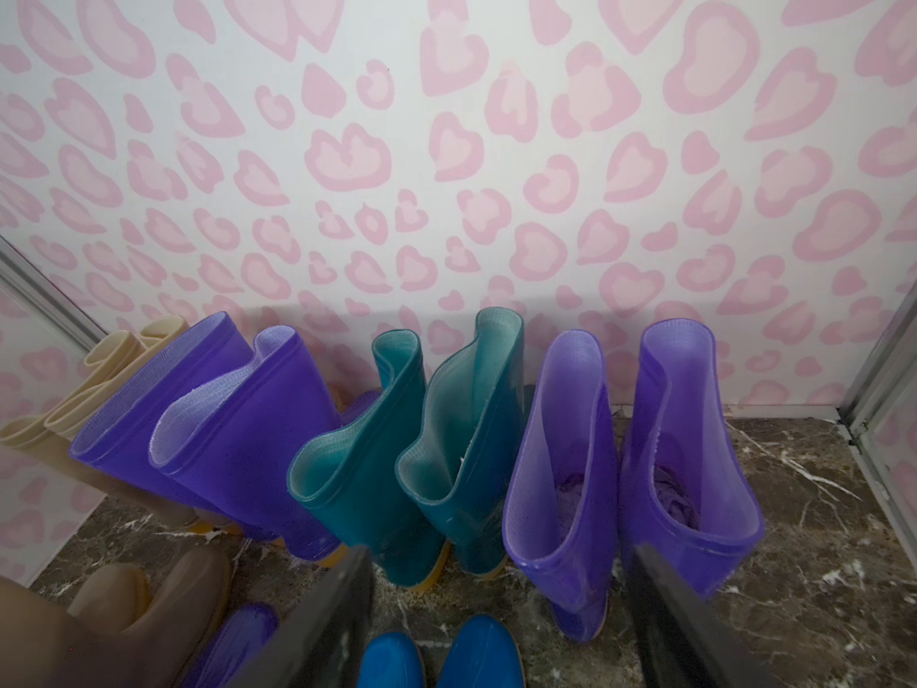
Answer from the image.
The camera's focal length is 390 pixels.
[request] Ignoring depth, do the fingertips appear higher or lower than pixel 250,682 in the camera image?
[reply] higher
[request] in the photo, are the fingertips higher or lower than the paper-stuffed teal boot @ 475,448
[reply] lower
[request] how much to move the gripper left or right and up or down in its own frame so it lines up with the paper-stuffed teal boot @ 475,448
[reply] 15 millimeters left, 81 millimeters down
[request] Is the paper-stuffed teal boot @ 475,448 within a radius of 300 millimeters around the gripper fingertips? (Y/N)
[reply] Y
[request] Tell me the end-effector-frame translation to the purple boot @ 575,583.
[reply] 46 millimeters right, 135 millimeters down, 85 millimeters forward
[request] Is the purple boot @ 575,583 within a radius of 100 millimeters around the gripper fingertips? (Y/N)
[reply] N
